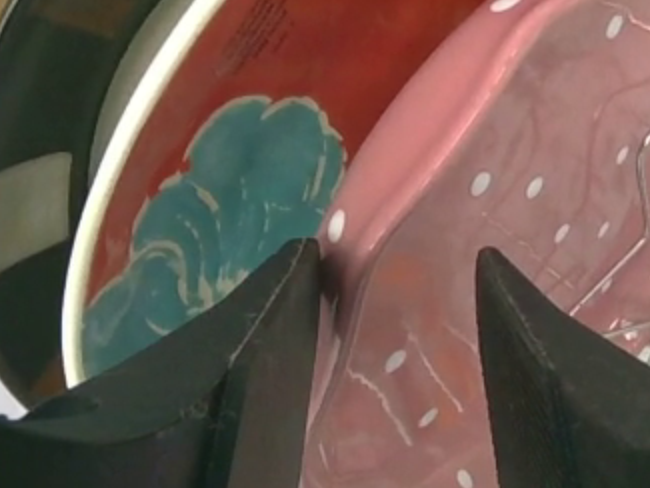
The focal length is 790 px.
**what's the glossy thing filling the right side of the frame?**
pink dish-like item with white spots

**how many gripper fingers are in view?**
There are two gripper fingers in view.

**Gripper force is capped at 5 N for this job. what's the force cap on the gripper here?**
The cap is 5 N.

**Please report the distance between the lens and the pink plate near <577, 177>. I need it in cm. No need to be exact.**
20

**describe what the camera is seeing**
Close-up of overlapping dishware, with a spotted pink piece in front of a red one with a blue design, and dark gripper fingers at the bottom.

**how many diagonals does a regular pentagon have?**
A regular pentagon has five diagonals.

